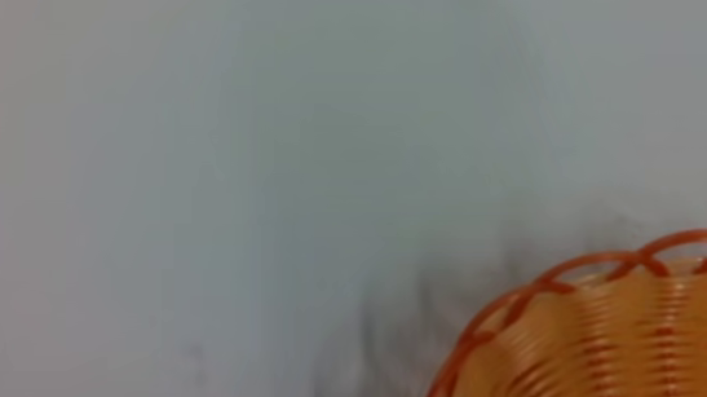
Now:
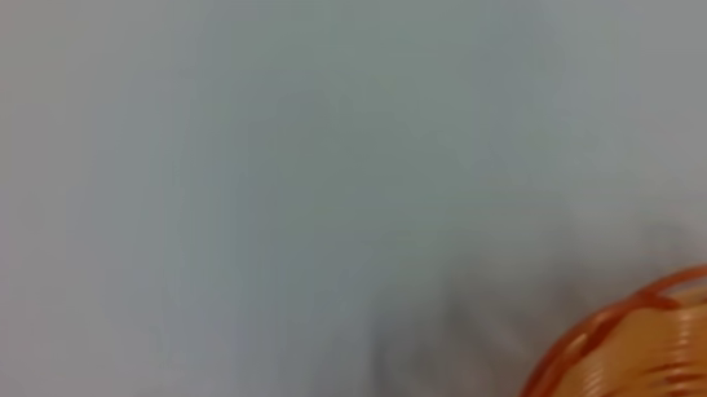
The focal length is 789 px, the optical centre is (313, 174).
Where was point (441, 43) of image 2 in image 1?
[419, 74]
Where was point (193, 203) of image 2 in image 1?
[210, 198]
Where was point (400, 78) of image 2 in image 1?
[384, 101]
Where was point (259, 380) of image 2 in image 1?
[258, 344]
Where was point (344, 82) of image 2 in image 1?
[338, 103]
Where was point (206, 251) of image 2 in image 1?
[219, 238]
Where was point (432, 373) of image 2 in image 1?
[400, 343]
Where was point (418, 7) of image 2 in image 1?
[401, 43]
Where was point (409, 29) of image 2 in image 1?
[392, 61]
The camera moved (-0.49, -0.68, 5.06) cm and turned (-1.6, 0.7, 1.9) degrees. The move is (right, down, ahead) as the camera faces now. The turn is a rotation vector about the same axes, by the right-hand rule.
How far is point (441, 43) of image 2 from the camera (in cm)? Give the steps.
Same point in image 1: (419, 74)
Lens distortion: small
With the camera's turn undone = (419, 74) rotated by (1.6, -0.7, -1.9) degrees = (406, 48)
Shift in x = 406 − 441 = -35 px
Pixels from centre = 406 − 313 = 93 px
Depth = (focal length × move right − pixels from centre × move ahead) ÷ shift = (789 × (-0.49) − 93 × 5.06) ÷ (-35) = (-386.61 − 470.58) ÷ (-35) = -857.19 ÷ (-35) = 24.5 cm
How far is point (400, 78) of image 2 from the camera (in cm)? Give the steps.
Same point in image 1: (384, 101)
Lens distortion: small
With the camera's turn undone = (384, 101) rotated by (1.6, -0.7, -1.9) degrees = (372, 77)
Shift in x = 372 − 400 = -28 px
Pixels from centre = 372 − 313 = 59 px
Depth = (focal length × move right − pixels from centre × move ahead) ÷ shift = (789 × (-0.49) − 59 × 5.06) ÷ (-28) = (-386.61 − 298.54) ÷ (-28) = -685.15 ÷ (-28) = 24.5 cm
